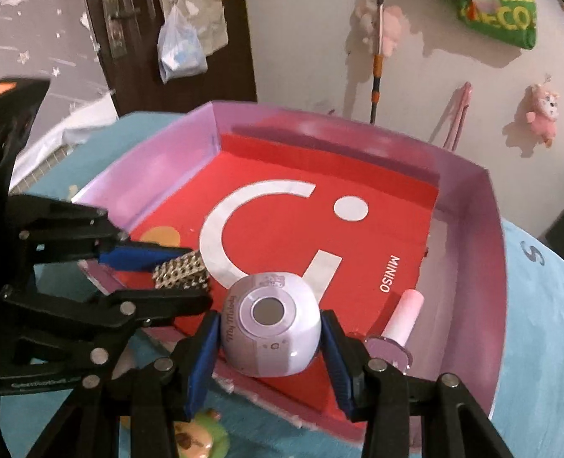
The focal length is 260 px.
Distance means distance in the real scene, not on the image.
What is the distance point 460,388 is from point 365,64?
1.209 metres

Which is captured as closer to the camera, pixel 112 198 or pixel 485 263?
pixel 485 263

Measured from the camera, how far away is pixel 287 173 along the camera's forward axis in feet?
0.885

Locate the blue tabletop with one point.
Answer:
[540, 338]

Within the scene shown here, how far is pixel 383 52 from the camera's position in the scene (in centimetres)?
75.0

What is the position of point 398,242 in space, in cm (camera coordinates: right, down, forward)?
(9.8, 1.0, 20.0)

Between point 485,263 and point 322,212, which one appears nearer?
point 485,263

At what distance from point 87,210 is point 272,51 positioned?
1.325m

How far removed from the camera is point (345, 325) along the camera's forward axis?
0.159 m

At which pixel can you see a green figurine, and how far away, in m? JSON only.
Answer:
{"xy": [202, 446], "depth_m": 0.088}

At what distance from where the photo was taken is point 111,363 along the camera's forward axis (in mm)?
71

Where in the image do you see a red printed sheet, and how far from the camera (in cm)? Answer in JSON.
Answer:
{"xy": [289, 162], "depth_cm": 27.1}

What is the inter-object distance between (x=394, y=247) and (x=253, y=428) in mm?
170

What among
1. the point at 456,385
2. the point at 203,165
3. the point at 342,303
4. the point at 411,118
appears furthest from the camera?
the point at 411,118

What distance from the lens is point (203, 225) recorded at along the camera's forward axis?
229 millimetres

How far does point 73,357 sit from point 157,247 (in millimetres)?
82

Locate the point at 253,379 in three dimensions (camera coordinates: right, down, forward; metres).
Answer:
(-0.016, 0.091, 0.134)

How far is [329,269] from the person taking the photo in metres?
0.190

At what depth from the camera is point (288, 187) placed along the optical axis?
25.6 cm

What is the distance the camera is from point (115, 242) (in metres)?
0.124

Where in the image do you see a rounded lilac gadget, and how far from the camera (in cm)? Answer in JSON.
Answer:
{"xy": [271, 329], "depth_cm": 9.8}

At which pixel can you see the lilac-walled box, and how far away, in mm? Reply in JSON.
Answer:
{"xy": [473, 254], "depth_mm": 159}
